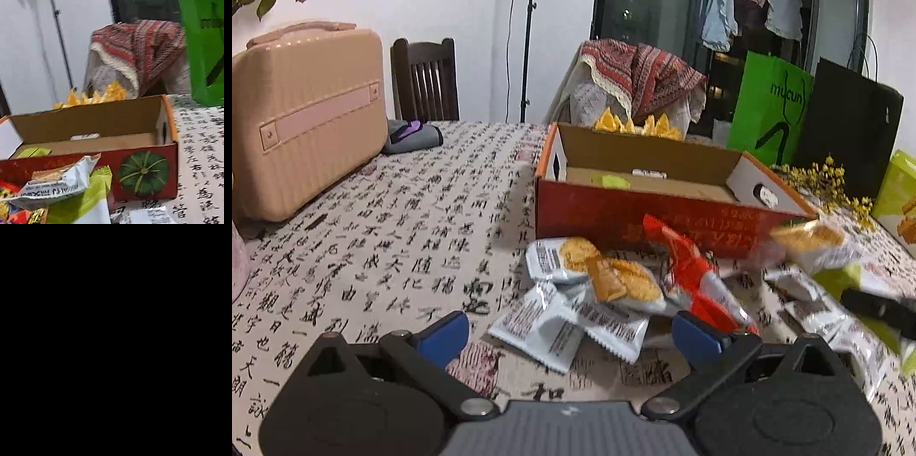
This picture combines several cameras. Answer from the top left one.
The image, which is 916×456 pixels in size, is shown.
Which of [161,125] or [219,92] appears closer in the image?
[161,125]

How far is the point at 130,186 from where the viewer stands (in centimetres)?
30.3

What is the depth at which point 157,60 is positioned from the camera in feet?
4.027

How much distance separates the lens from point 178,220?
0.863ft

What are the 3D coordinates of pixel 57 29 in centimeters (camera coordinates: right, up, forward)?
(-37.2, 60.3, 183.4)

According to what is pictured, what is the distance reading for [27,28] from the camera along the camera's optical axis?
1892mm

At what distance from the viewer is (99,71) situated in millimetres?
1310

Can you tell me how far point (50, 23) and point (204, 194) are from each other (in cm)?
181.5

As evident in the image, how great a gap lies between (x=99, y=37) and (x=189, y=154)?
41.31 inches

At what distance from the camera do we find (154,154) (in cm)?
28.6

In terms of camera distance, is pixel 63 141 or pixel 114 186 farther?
pixel 63 141

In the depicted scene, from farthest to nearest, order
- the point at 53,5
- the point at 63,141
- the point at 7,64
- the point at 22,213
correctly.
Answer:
the point at 53,5 > the point at 7,64 > the point at 63,141 > the point at 22,213

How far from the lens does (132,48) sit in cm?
125.9

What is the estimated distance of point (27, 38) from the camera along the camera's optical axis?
1.856m

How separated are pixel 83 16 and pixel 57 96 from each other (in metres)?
0.639

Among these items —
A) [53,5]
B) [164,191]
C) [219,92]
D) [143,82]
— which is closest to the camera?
[164,191]

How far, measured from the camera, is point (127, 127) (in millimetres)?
522

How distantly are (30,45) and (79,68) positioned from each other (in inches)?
15.97

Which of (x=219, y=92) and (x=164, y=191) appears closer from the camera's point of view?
(x=164, y=191)

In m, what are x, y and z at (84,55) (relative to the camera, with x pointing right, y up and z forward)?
(-0.196, 0.426, 1.976)

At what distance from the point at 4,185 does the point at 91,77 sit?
1100mm

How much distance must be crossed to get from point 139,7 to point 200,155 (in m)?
1.907

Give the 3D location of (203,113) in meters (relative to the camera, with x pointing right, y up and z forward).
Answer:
(0.206, 0.002, 0.584)
